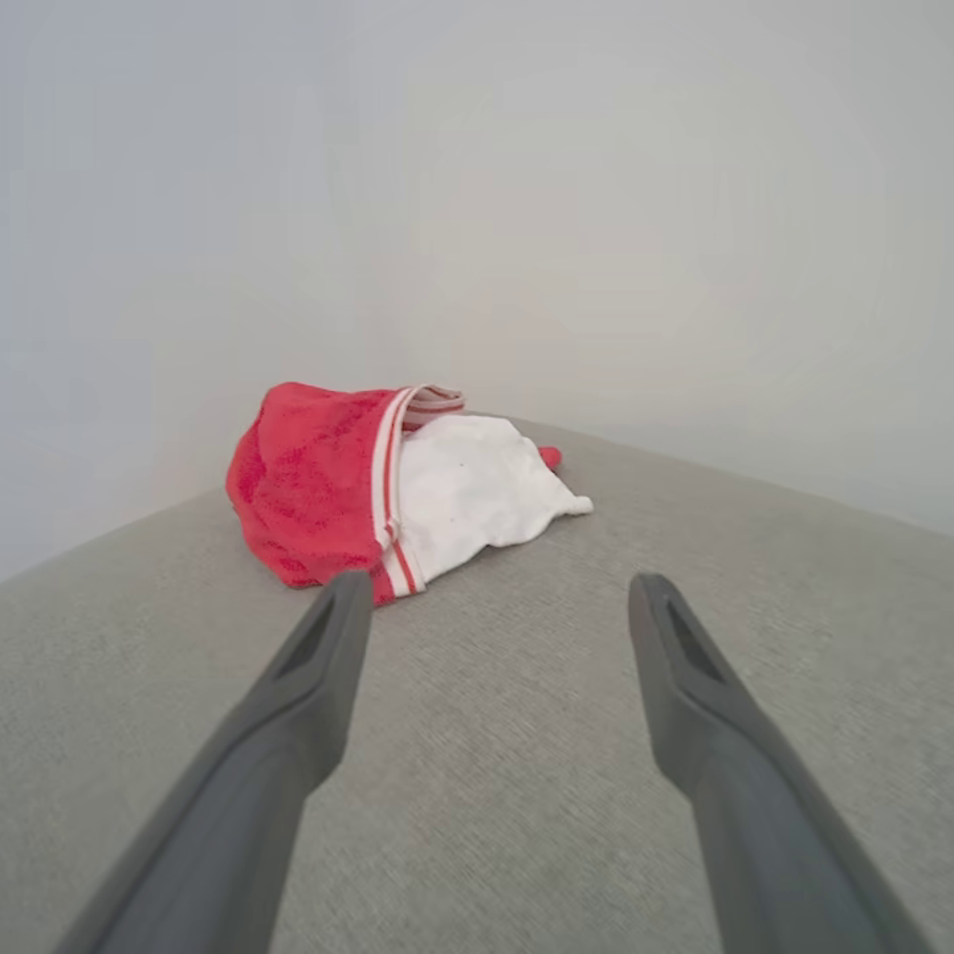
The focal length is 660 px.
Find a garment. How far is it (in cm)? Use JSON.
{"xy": [325, 485], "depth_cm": 36.9}
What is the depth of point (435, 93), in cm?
68.8
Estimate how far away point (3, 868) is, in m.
0.245
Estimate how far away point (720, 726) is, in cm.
7.8
